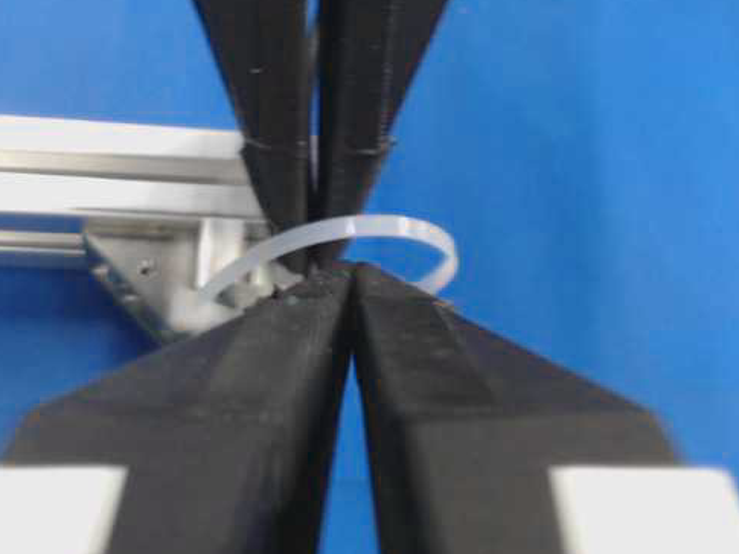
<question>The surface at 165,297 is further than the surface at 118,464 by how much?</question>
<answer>169 millimeters</answer>
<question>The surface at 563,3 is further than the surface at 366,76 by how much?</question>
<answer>165 millimeters</answer>
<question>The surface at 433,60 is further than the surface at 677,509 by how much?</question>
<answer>266 millimeters</answer>
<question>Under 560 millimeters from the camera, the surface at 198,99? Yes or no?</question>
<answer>yes</answer>
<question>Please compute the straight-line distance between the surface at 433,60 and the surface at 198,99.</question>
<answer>82 millimeters</answer>
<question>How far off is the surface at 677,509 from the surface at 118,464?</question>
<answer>39 millimeters</answer>
